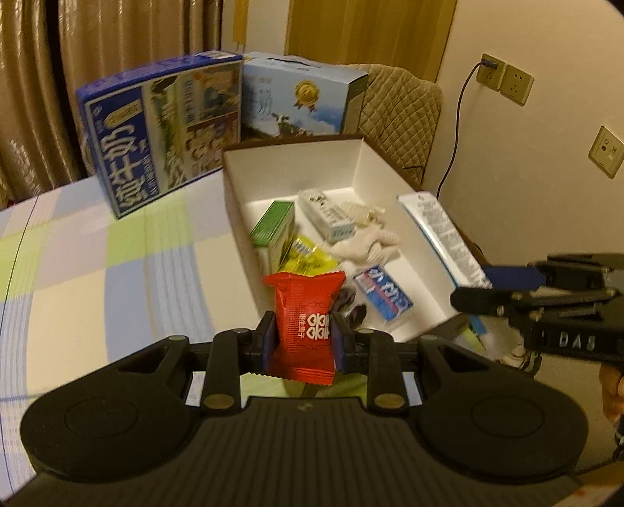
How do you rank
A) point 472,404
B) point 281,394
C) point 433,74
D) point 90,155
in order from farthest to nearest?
point 433,74, point 90,155, point 281,394, point 472,404

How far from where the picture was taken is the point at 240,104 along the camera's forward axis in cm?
48.6

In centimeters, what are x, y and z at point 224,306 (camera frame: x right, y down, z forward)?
(-10.3, 7.4, 35.7)

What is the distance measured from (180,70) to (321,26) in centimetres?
35.7

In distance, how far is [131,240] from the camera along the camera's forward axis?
1.332 feet

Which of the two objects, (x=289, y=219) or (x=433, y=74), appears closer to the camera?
(x=289, y=219)

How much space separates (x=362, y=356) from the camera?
0.099 meters

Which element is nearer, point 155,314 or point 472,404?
point 472,404

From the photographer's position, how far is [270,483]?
3.8 centimetres

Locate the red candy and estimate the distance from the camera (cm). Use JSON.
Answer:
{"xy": [304, 311], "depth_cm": 14.5}

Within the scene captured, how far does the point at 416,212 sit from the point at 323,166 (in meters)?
0.319

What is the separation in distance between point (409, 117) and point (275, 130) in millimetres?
432

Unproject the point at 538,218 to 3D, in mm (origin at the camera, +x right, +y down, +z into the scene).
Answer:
(617, -80, 588)

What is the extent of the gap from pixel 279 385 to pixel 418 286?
0.812ft

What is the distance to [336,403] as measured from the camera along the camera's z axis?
60 mm

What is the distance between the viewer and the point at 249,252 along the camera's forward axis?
300mm

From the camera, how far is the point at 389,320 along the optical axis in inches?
13.14

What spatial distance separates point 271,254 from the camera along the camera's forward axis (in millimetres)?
339

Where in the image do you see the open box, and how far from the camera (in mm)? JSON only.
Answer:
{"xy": [295, 172], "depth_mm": 479}
